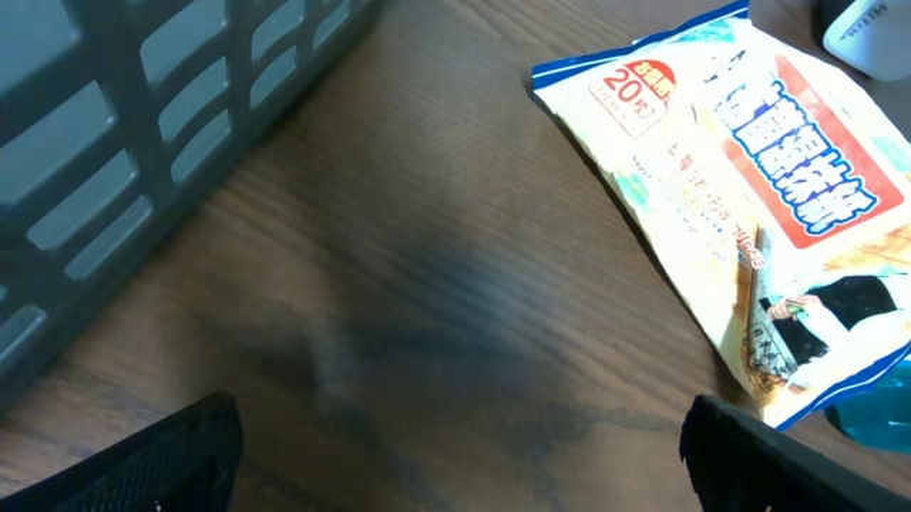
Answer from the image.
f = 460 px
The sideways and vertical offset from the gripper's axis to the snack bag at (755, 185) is 6in to the right and 0in up.
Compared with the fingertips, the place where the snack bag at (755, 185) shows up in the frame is higher.
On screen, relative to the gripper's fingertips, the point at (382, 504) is lower.
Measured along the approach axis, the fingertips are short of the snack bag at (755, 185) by 6in.
